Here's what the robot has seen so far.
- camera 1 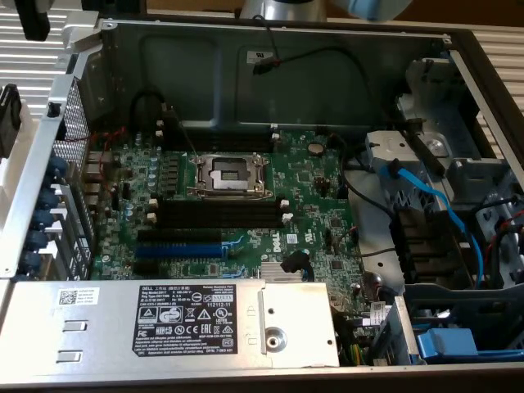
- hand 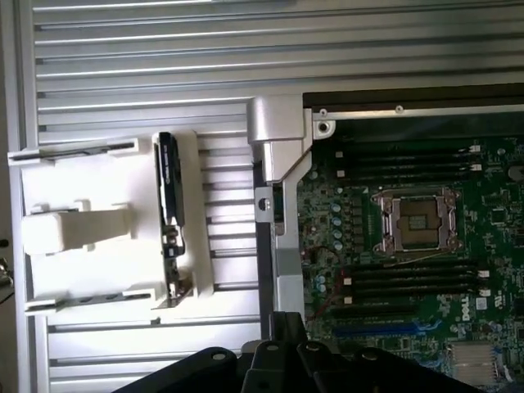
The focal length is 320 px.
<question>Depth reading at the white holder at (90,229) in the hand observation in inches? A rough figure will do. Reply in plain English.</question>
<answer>Relative to the camera, the white holder at (90,229) in the hand observation sits at a depth of 11 in.</answer>
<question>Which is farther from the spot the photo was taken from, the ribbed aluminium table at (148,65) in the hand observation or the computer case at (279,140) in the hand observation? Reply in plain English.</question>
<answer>Measured from the camera, the farther of the ribbed aluminium table at (148,65) in the hand observation and the computer case at (279,140) in the hand observation is the ribbed aluminium table.</answer>
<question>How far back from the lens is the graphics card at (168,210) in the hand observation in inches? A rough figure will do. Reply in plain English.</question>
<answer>The photo places the graphics card at (168,210) in the hand observation at a depth of 12 in.</answer>
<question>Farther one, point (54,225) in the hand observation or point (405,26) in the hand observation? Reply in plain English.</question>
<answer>For point (54,225) in the hand observation versus point (405,26) in the hand observation, the deeper object is point (405,26) in the hand observation.</answer>
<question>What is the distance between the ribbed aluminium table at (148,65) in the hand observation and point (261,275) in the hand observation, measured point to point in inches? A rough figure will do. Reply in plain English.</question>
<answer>The estimated distance from point (261,275) in the hand observation to the ribbed aluminium table at (148,65) in the hand observation is 11 in.</answer>
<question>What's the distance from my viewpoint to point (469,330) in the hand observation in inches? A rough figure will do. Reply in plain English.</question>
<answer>Along the camera's viewing axis, point (469,330) in the hand observation is 14 in out.</answer>
